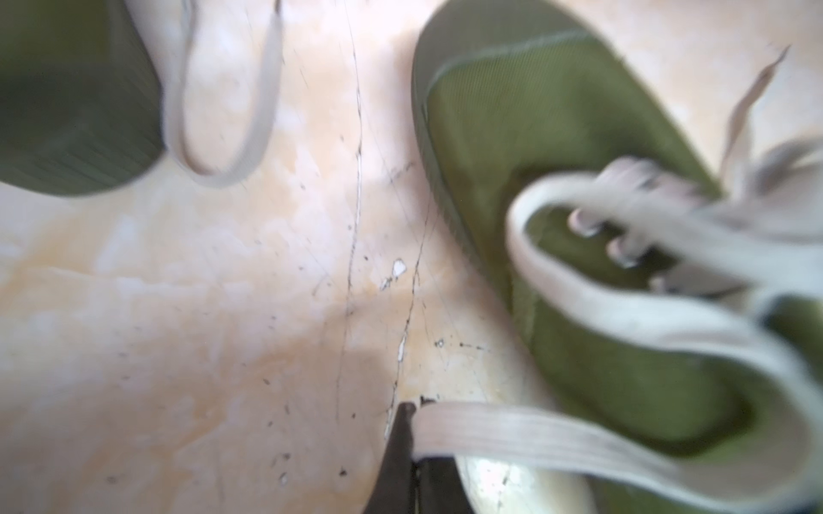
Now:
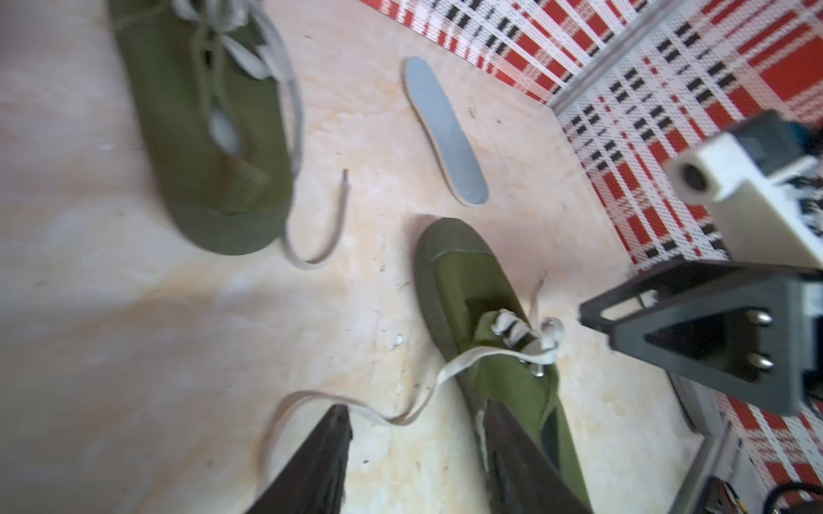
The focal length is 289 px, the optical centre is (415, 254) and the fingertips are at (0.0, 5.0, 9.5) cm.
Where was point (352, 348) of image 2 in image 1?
[310, 296]
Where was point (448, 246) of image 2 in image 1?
[458, 51]
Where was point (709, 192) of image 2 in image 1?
out of view
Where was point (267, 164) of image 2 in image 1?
out of view
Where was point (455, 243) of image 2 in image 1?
[477, 39]
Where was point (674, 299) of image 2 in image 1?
out of view
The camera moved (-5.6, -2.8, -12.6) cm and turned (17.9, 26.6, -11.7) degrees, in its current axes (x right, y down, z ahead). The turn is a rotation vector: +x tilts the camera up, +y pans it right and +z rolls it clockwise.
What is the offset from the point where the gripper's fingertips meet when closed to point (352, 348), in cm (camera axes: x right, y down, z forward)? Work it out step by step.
In image 1: (310, 296)
Lens distortion: small
Corrected for the turn = (310, 296) rotated by (-17.9, -26.6, 11.7) degrees = (58, 382)
Shift in x = 58 − 352 = -294 px
Pixels from centre = 58 − 415 = -357 px
Depth = (focal length × move right − pixels from centre × move ahead) ÷ shift = (289 × (-5.6) − (-357) × (-12.6)) ÷ (-294) = (-1618.4 − 4498.2) ÷ (-294) = -6116.6 ÷ (-294) = 20.8 cm
Right of the camera ≈ -4.5 cm
Down from the camera ≈ 6.4 cm
From the fingertips = (right, down, depth) − fingertips = (-4.5, 6.4, 20.8) − (0.0, 5.0, 9.5) = (-4.5, 1.4, 11.3) cm
Between the fingers? no
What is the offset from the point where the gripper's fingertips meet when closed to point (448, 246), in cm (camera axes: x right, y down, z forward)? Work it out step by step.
In image 1: (458, 51)
Lens distortion: small
Corrected for the turn = (458, 51) rotated by (-17.9, -26.6, 11.7) degrees = (351, 161)
Shift in x = 351 − 448 = -97 px
Pixels from centre = 351 − 415 = -64 px
Depth = (focal length × move right − pixels from centre × move ahead) ÷ shift = (289 × (-5.6) − (-64) × (-12.6)) ÷ (-97) = (-1618.4 − 806.4) ÷ (-97) = -2424.8 ÷ (-97) = 25.0 cm
Right of the camera = (x − centre x) × depth ÷ focal length = (448 − 415) × 25.0 ÷ 289 = 2.9 cm
Down from the camera = (y − centre y) × depth ÷ focal length = (246 − 254) × 25.0 ÷ 289 = -0.7 cm
From the fingertips = (right, down, depth) − fingertips = (2.9, -0.7, 25.0) − (0.0, 5.0, 9.5) = (2.9, -5.7, 15.5) cm
Between the fingers? no
